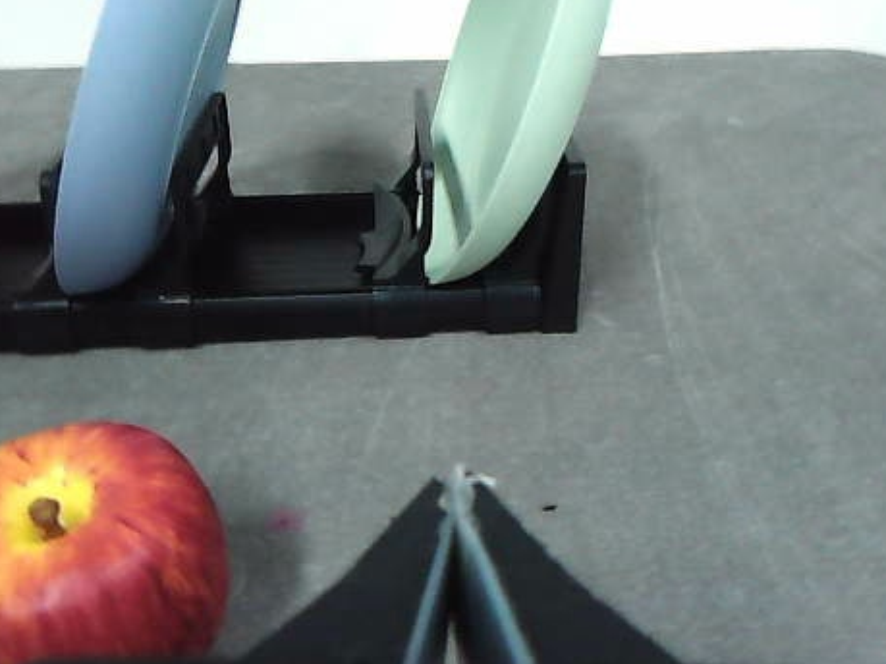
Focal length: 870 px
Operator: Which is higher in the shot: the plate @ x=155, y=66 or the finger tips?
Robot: The plate @ x=155, y=66 is higher in the shot.
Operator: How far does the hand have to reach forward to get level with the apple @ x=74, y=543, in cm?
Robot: About 5.8cm.
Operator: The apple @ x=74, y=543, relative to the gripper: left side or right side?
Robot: I'd say left.
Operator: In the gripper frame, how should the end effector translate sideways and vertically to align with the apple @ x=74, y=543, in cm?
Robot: It's 9.1cm to the left and 4.8cm down.
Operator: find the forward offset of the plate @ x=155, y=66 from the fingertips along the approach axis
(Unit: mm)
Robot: 190mm more.
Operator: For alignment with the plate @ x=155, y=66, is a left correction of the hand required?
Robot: Yes.
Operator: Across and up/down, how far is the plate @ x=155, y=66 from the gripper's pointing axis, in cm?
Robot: Shift 10.3cm to the left and 4.9cm up.
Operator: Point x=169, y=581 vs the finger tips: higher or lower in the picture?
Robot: Point x=169, y=581 is lower in the picture.
